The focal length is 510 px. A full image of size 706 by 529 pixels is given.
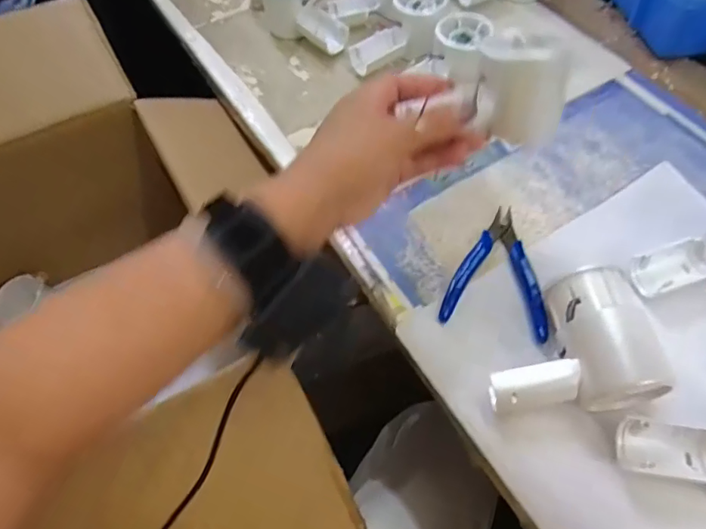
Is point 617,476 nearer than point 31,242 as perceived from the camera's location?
Yes

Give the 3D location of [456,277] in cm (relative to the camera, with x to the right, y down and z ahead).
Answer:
(8.1, 1.0, 39.8)

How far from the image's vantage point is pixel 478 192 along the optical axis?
452mm

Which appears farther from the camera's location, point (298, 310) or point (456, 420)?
point (456, 420)

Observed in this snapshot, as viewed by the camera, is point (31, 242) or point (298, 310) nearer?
point (298, 310)

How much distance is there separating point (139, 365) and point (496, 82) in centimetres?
27.1

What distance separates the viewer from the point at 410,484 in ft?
1.693

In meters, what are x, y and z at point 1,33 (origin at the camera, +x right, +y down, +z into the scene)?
(-0.372, -0.245, 0.535)

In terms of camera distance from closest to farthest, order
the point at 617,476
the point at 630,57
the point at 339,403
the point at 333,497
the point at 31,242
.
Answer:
the point at 617,476 < the point at 333,497 < the point at 630,57 < the point at 31,242 < the point at 339,403

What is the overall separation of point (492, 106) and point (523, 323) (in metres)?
0.159

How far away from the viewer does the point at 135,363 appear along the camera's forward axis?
0.262 m

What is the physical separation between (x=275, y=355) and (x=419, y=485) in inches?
12.09

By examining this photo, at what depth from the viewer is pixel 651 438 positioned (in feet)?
1.098

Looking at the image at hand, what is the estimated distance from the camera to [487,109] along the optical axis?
331mm

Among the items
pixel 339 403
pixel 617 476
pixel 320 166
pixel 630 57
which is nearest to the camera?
pixel 320 166

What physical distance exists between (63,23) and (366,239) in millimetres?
432

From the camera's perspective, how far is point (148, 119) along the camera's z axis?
0.506 meters

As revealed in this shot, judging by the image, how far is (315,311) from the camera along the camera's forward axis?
77.7cm

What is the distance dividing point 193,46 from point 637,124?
48.3cm

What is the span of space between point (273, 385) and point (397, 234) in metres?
0.162

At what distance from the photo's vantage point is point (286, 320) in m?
0.289

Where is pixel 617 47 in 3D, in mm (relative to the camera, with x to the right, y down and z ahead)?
(292, -241, 559)

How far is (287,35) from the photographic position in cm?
58.4
